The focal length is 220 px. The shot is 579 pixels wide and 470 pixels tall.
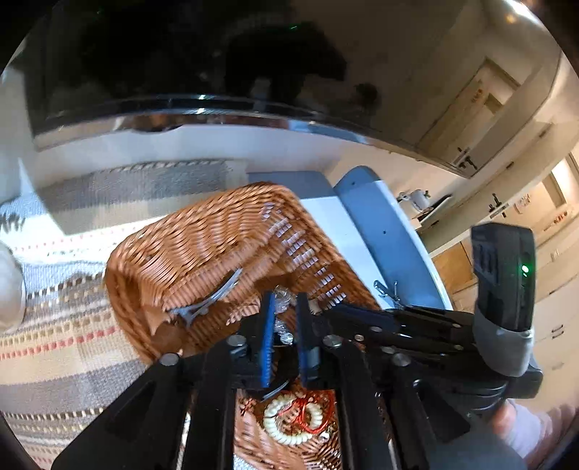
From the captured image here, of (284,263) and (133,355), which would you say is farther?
(284,263)

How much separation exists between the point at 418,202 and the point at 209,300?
0.651m

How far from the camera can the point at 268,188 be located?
0.212 m

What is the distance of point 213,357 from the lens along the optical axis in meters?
0.070

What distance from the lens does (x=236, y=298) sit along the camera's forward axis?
200 mm

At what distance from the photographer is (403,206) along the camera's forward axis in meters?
0.636

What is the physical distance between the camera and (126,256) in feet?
0.398

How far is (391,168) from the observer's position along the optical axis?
50.0 cm

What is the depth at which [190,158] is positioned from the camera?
0.745 feet

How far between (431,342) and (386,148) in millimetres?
162

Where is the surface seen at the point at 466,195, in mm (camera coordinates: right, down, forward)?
(1584, -399, 1472)

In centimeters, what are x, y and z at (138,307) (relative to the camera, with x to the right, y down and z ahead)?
(-10.2, 4.6, 12.2)

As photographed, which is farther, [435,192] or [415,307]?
[435,192]

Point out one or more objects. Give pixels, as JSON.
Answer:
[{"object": "white bead bracelet", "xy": [290, 421]}]

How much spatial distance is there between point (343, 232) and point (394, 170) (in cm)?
32.1

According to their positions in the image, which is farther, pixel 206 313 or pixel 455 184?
pixel 455 184

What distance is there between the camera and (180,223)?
154 millimetres

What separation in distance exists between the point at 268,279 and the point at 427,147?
0.239 meters
